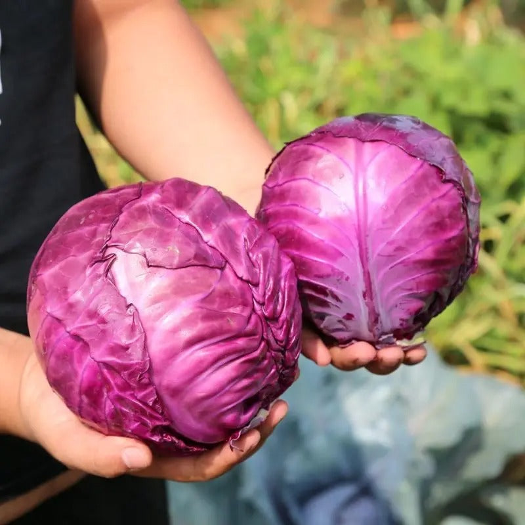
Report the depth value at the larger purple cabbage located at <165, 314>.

Depth: 23.7in.

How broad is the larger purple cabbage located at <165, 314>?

Roughly 6.3in.

